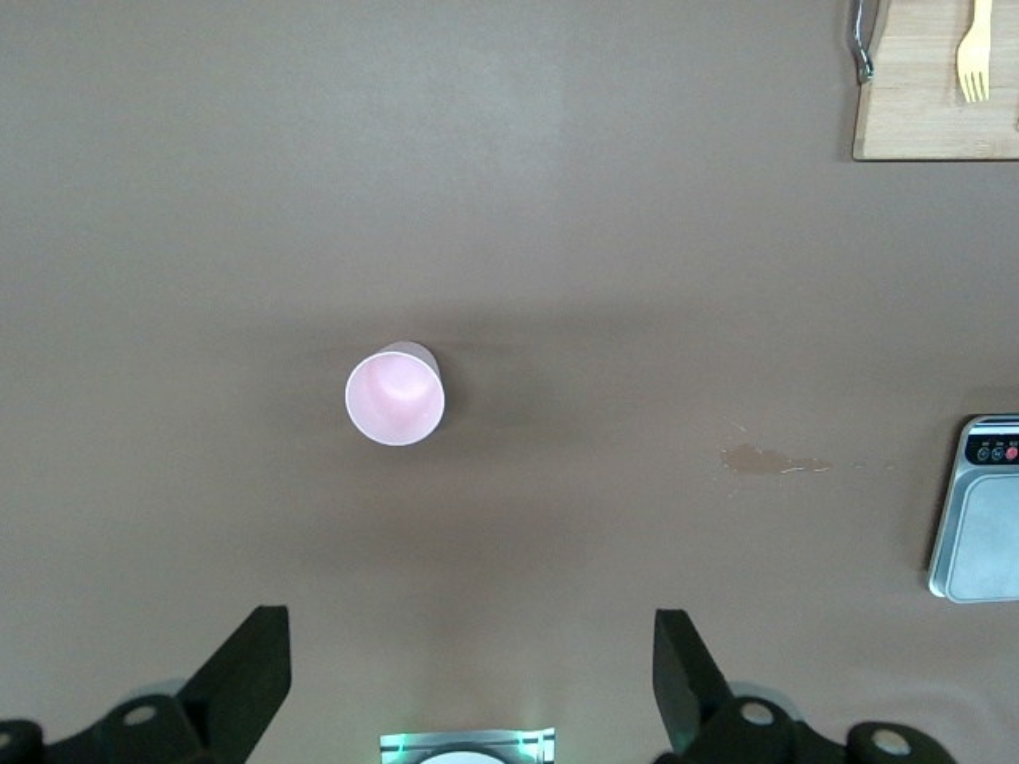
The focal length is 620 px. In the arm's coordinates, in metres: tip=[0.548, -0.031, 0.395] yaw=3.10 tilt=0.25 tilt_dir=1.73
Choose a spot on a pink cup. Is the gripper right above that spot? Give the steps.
Pink cup: pixel (394, 389)
Where the gripper would land: (478, 312)
Offset right in the image ≈ -0.077 m
Offset up in the image ≈ -0.065 m
Image right, in the arm's axes = (cos(yaw), sin(yaw)) = (cos(3.10), sin(3.10)) = (-0.999, 0.042)
Image up, in the arm's axes = (-sin(yaw), cos(yaw)) = (-0.042, -0.999)
Move = offset right · image right + offset up · image up = -0.077 · (-0.999, 0.042) + (-0.065) · (-0.042, -0.999) = (0.080, 0.062) m
Goal = tip + move = (0.548, -0.031) + (0.080, 0.062) = (0.628, 0.031) m
Length of the move = √(0.080² + 0.062²) = 0.101 m
Lined up (within 0.02 m)? 0.101 ≥ 0.02, so no
